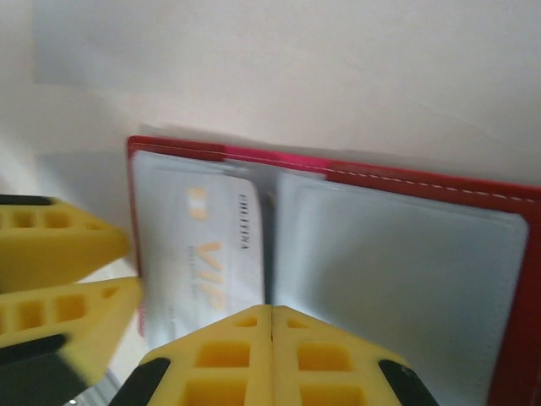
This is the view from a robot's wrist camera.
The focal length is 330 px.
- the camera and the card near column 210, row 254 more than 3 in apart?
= Yes
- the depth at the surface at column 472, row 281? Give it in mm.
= 78
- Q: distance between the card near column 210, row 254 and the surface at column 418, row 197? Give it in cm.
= 7.3
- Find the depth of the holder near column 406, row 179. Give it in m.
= 0.084
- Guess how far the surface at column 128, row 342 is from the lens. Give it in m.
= 0.205
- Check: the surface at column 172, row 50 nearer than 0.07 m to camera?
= No
